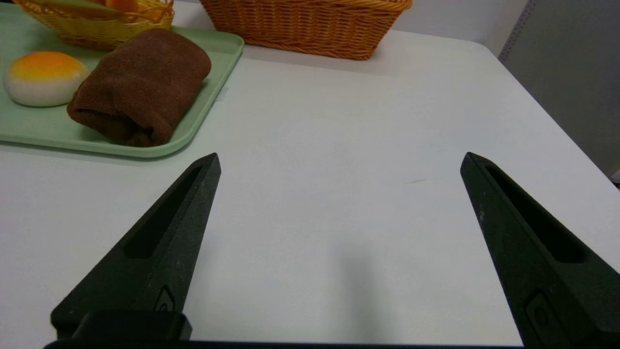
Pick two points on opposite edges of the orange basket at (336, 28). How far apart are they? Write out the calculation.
Actual size ≈ 23.2 cm
Opposite edges: (217, 29), (388, 29)
Apparent size = 388 - 217 = 171 px
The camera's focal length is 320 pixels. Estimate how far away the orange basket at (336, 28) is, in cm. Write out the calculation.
Distance = focal length * actual size / apparent size = 320 * 23.2 / 171 = 43.4 cm
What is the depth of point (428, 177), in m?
0.28
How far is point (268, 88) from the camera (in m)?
0.36
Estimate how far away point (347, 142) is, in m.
0.30
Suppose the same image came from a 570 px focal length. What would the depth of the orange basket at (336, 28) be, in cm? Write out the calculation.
Distance = focal length * actual size / apparent size = 570 * 23.2 / 171 = 77.3 cm
